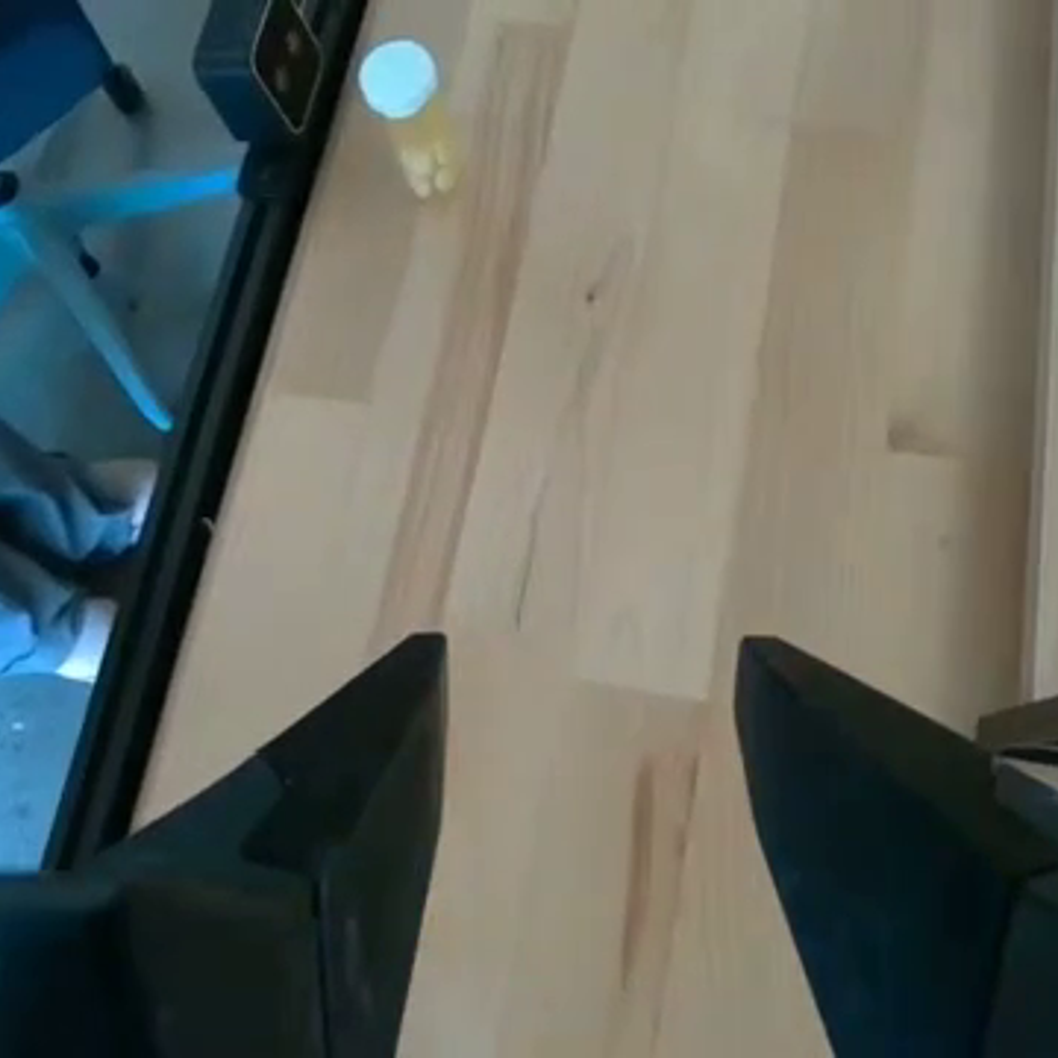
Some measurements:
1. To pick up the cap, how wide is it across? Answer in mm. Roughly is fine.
27
